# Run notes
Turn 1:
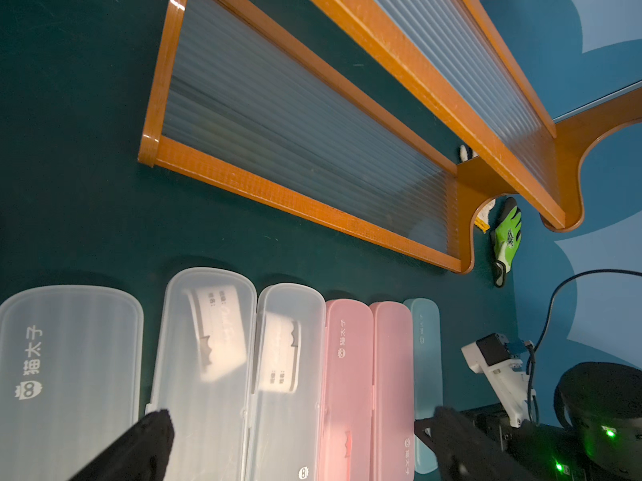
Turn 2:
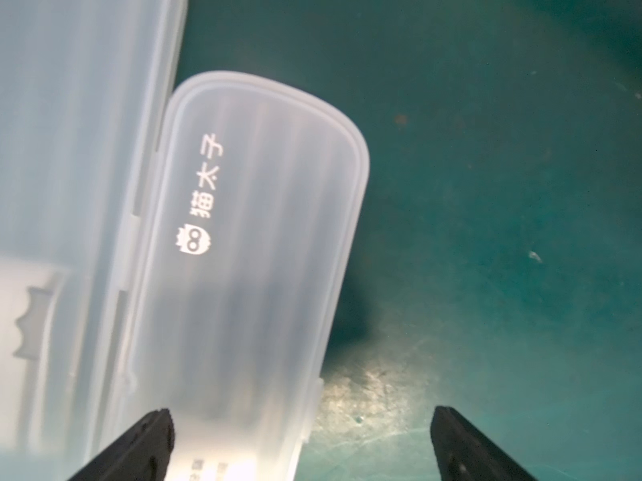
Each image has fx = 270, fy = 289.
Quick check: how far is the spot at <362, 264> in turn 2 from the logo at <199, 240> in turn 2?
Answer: That's roughly 65 millimeters.
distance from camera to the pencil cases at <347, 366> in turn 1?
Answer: That's 292 millimeters.
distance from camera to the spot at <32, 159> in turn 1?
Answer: The spot at <32, 159> in turn 1 sits about 164 millimeters away.
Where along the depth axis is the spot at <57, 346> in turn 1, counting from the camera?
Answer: About 150 millimeters.
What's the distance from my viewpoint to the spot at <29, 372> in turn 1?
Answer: Roughly 140 millimeters.
